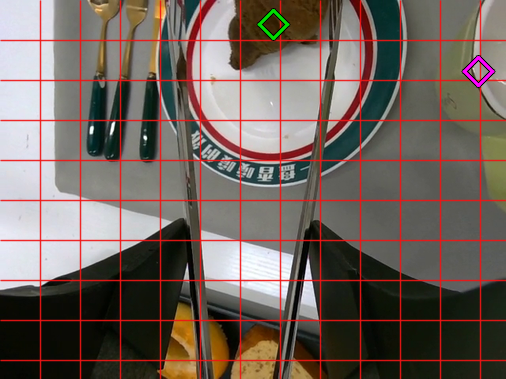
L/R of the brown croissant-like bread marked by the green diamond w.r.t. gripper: right
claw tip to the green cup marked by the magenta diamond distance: 5 in
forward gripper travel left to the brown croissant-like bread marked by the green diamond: 6 in
